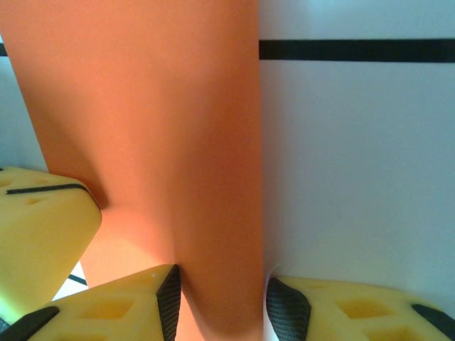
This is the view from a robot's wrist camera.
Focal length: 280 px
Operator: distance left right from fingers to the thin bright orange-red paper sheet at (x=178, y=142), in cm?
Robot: To line the gripper up with the thin bright orange-red paper sheet, it needs to move 1.5 centimetres to the left.
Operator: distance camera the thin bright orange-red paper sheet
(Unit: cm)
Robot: Looking through the camera, the thin bright orange-red paper sheet is about 7.2 centimetres away.
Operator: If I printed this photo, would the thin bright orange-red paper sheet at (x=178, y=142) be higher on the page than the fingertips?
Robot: Yes.
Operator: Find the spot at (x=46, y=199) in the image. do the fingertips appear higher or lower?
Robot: In the image, the fingertips appear lower than the spot at (x=46, y=199).
